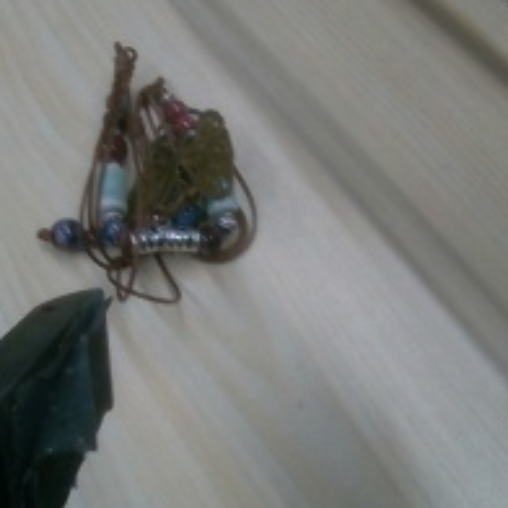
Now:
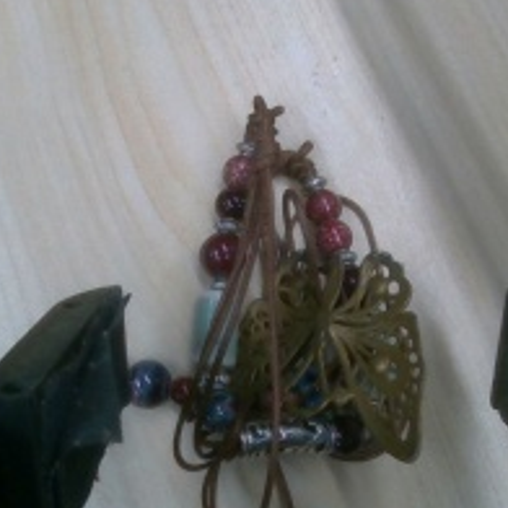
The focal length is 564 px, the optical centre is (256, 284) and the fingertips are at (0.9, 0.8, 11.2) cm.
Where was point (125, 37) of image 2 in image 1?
[33, 46]
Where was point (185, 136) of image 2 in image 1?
[78, 92]
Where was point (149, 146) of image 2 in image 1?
[55, 102]
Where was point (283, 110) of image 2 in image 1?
[136, 54]
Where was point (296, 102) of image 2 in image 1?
[150, 61]
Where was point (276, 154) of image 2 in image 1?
[138, 86]
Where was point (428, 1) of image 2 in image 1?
out of view
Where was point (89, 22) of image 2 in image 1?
[7, 42]
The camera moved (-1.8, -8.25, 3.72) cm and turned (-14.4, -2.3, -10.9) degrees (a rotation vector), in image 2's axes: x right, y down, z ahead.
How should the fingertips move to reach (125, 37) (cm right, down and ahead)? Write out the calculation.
Match in image 1: (33, 46)
Lens distortion: small
Without the rotation = (33, 46) rotated by (14.4, 2.3, 10.9) degrees = (95, -184)
Shift in y = -184 - 37 = -221 px
Pixels from centre = -184 - 284 = -468 px
Depth = (focal length * move down - pixels from centre * move ahead) / shift = (564 * (-8.25) - (-468) * 3.72) / (-221) = (-4653 - (-1740.96)) / (-221) = -2912.04 / (-221) = 13.2 cm
Right of the camera = (x - centre x) * depth / focal length = (125 - 256) * 13.2 / 564 = -3.1 cm
Down from the camera = (y - centre y) * depth / focal length = (37 - 284) * 13.2 / 564 = -5.8 cm
From the fingertips = (right, down, depth) - fingertips = (-3.1, -5.8, 13.2) - (0.9, 0.8, 11.2) = (-4.0, -6.6, 2.0) cm
Would the fingertips close on that exact spot? no
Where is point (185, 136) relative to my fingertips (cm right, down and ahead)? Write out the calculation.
Match in image 1: (78, 92)
Lens distortion: small
Without the rotation = (78, 92) rotated by (14.4, 2.3, 10.9) degrees = (139, -115)
Shift in y = -115 - 136 = -251 px
Pixels from centre = -115 - 284 = -399 px
Depth = (focal length * move down - pixels from centre * move ahead) / shift = (564 * (-8.25) - (-399) * 3.72) / (-251) = (-4653 - (-1484.28)) / (-251) = -3168.72 / (-251) = 12.6 cm
Right of the camera = (x - centre x) * depth / focal length = (185 - 256) * 12.6 / 564 = -1.6 cm
Down from the camera = (y - centre y) * depth / focal length = (136 - 284) * 12.6 / 564 = -3.3 cm
From the fingertips = (right, down, depth) - fingertips = (-1.6, -3.3, 12.6) - (0.9, 0.8, 11.2) = (-2.5, -4.1, 1.4) cm
Would the fingertips close on that exact spot? no
